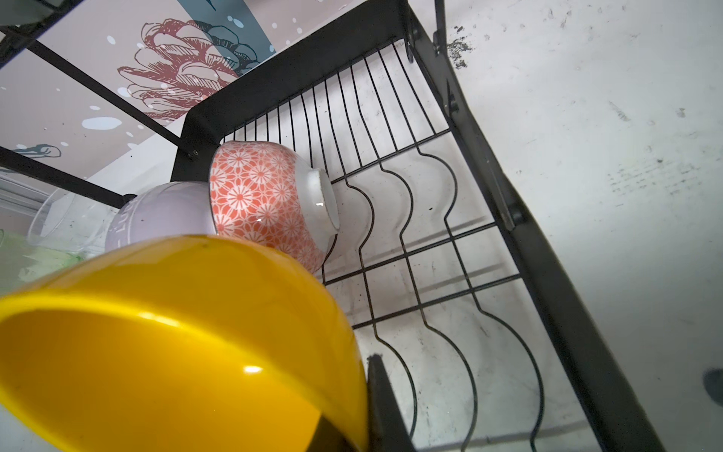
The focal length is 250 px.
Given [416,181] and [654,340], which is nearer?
[654,340]

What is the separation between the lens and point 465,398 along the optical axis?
0.166m

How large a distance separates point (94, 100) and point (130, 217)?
491 mm

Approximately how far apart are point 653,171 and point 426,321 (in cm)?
18.5

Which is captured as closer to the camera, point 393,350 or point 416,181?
point 393,350

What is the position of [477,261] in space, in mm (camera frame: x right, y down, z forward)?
(89, 28, 193)

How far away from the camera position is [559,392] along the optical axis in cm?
15.1

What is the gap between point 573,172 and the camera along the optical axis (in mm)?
194

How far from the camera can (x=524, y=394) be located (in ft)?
0.513

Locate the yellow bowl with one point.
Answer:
(176,343)

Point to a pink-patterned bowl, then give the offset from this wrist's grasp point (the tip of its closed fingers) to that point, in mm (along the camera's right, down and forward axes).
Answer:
[266,200], offset (-56, -63, 59)

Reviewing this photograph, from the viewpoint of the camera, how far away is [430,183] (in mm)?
230

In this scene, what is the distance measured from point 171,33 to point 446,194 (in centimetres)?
51.3

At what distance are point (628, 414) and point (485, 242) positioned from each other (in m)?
0.112

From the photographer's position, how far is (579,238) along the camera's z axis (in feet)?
0.580

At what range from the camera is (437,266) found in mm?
201

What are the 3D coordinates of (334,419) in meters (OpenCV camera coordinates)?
(-0.006, 0.043, 0.058)

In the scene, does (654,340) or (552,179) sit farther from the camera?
(552,179)

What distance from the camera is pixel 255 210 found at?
0.151 m
